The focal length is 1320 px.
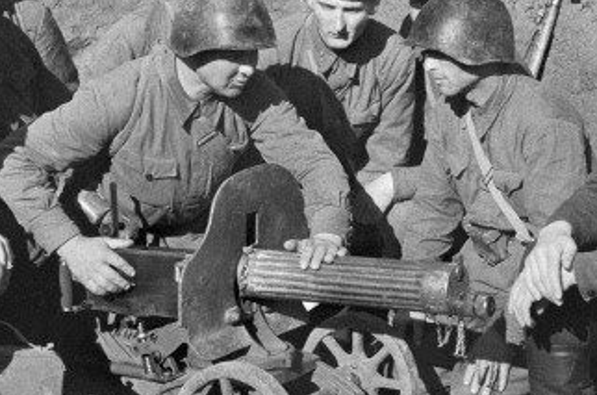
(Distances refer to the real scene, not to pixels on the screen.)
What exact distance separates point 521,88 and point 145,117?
1694mm

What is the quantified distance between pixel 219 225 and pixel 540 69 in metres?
2.96

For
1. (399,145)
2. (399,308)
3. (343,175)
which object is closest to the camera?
(399,308)

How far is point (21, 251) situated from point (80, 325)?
0.65 m

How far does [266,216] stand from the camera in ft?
18.5

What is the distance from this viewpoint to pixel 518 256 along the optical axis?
601cm

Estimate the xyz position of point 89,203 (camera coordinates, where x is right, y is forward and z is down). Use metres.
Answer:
(-0.97, 6.14, 0.03)

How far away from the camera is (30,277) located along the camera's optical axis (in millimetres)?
7274

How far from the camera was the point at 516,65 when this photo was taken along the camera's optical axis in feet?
20.1

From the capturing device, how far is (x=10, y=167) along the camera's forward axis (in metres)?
5.91

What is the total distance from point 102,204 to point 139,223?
19cm

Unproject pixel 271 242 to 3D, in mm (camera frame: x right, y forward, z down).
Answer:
(-116, 5684, 192)

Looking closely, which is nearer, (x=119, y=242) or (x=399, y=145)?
(x=119, y=242)

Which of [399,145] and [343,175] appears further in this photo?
[399,145]

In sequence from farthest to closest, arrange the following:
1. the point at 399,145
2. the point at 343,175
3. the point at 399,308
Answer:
the point at 399,145 > the point at 343,175 > the point at 399,308

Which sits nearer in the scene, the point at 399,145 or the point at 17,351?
the point at 17,351

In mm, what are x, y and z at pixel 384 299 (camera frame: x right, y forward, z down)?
(336, 5140, 398)

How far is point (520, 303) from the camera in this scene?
4889 millimetres

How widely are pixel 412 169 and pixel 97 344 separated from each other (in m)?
1.98

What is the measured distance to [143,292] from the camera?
575 centimetres

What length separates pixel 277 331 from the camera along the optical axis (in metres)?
5.88

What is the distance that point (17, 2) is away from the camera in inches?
312

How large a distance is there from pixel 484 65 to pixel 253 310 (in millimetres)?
1494
